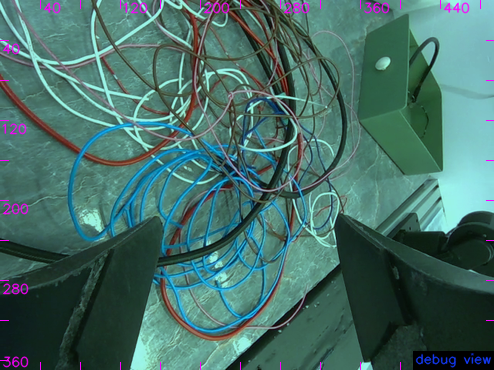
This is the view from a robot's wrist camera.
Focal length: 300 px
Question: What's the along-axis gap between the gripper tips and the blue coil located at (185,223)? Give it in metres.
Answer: 0.037

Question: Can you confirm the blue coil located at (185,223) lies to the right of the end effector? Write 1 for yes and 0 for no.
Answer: 0

